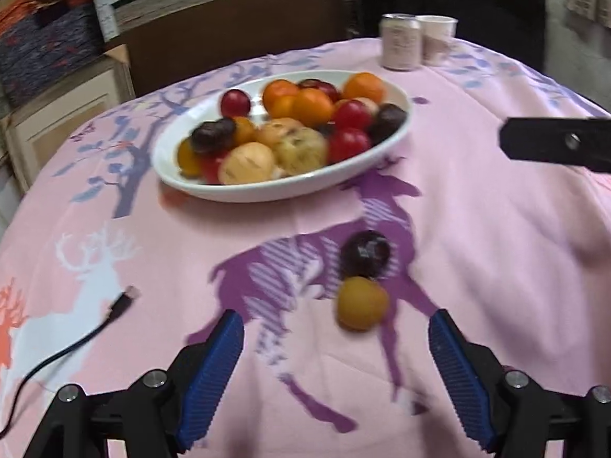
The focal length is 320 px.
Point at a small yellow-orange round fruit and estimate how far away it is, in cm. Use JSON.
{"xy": [362, 302], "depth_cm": 15.8}
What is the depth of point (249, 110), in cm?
33.3
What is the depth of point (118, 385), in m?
0.144
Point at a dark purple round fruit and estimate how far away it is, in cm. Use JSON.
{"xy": [366, 254], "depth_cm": 17.5}
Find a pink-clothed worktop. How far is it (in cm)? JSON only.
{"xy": [496, 256], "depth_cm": 19.3}
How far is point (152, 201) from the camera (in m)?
0.264
